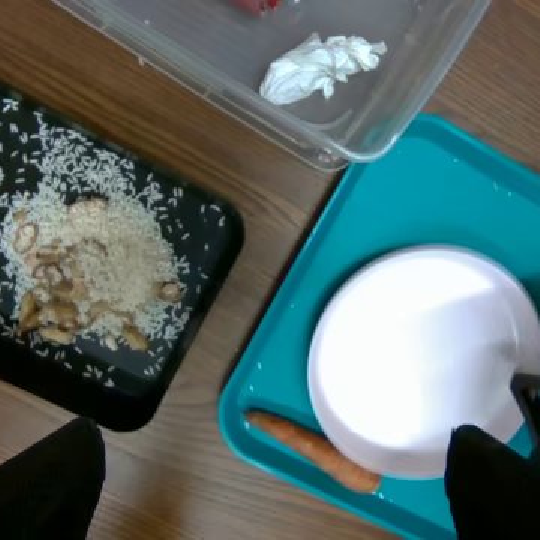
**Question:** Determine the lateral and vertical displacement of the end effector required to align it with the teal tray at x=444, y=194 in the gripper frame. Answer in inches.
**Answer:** Right: 5.1in, down: 1.5in

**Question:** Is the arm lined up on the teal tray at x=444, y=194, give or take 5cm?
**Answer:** No

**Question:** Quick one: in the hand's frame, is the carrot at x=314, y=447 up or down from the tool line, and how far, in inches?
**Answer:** Down: 8.7in

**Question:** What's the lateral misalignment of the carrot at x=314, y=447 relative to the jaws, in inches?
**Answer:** Right: 1.2in

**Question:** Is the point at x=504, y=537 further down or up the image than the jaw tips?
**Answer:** Down

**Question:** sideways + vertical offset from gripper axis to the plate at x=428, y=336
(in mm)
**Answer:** Right: 118mm, down: 142mm

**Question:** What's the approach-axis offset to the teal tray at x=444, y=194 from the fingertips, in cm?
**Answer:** 29.2cm

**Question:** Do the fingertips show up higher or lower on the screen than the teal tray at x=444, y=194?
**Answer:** Lower

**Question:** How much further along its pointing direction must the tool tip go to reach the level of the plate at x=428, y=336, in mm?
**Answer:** 250mm

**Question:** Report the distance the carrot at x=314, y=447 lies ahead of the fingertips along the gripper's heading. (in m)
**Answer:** 0.212m

